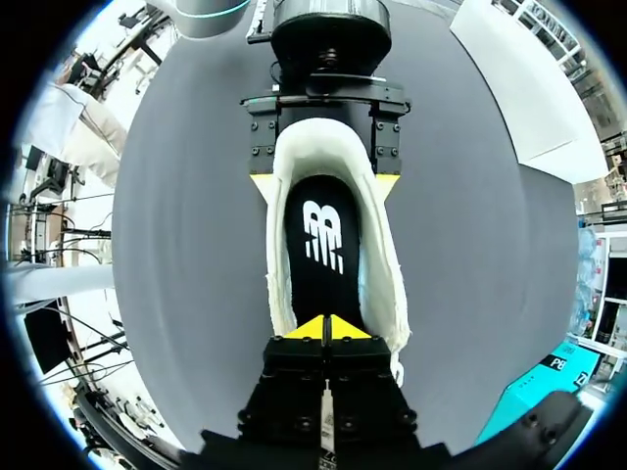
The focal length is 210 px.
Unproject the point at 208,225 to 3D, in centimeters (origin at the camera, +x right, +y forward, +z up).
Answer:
(-13.2, 19.8, 1.7)

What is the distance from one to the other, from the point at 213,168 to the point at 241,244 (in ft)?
0.318

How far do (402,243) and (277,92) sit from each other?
179 mm

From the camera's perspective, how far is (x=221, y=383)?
194 mm

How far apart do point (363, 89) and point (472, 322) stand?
277 millimetres

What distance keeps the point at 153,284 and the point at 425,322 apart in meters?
0.343

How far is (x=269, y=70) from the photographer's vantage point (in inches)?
7.94

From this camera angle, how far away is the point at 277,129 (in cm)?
14.2

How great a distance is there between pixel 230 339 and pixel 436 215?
267mm

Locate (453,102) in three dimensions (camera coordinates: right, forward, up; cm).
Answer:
(17.8, 20.3, 19.8)

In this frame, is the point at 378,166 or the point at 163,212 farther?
the point at 163,212

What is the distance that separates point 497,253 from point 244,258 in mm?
304

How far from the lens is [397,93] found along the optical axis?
12.1cm

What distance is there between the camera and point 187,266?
0.647 feet

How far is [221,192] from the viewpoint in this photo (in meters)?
0.199

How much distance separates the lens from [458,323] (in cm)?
19.9

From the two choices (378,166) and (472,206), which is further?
(472,206)

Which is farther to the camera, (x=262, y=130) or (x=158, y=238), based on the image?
(x=158, y=238)

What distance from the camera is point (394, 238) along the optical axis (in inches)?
7.87

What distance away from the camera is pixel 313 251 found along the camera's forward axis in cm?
15.8

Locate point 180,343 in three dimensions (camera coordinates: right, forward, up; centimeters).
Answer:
(-19.4, 19.4, -13.5)
